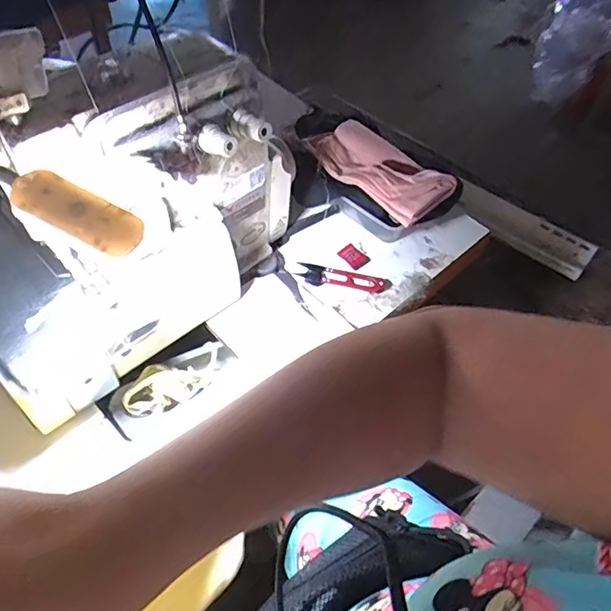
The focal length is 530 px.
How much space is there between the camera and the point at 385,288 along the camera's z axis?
58.2 cm

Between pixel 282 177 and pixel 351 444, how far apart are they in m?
0.338

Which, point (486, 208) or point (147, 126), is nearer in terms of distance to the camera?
point (147, 126)

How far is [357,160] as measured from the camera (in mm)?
652

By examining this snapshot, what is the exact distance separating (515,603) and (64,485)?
1.279 ft

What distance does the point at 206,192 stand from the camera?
1.542ft

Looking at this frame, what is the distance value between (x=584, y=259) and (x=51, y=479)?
0.875 m

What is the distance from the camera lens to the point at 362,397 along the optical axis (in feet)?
0.904

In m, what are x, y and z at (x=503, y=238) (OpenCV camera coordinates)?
(0.350, -0.118, 0.929)

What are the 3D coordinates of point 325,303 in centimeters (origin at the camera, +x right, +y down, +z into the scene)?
(2.1, -0.3, 56.1)

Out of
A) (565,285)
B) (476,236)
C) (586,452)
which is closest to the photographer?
(586,452)

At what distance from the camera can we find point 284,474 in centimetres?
24.5

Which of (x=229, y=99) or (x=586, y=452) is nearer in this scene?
(x=586, y=452)

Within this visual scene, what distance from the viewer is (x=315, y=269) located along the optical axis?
589 millimetres

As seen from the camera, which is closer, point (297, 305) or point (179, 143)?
point (179, 143)

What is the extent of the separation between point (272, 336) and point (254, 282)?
0.240ft

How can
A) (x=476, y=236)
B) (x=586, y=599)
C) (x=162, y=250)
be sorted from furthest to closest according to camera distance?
(x=476, y=236), (x=162, y=250), (x=586, y=599)

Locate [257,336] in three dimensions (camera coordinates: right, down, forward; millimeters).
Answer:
(-49, 31, 536)

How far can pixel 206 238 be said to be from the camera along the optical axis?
1.599ft

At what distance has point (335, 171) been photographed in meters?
0.635

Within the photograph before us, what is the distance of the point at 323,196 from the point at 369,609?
0.435m

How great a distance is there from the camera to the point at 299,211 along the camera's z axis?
649 millimetres

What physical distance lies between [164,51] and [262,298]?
0.261 meters
